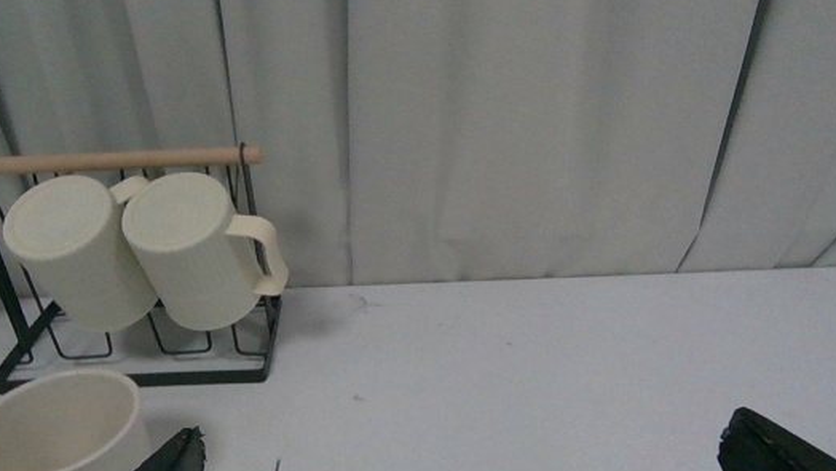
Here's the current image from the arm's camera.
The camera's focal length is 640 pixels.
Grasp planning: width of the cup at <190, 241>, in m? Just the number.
0.083

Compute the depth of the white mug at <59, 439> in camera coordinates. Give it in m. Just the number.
0.403

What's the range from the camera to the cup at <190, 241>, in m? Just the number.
0.415

